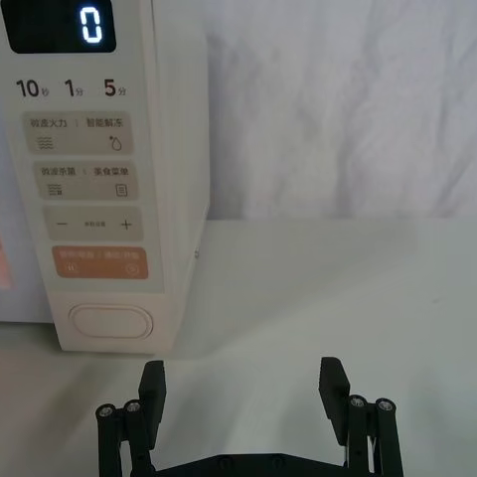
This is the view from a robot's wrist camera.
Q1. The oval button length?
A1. 56 millimetres

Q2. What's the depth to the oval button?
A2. 265 millimetres

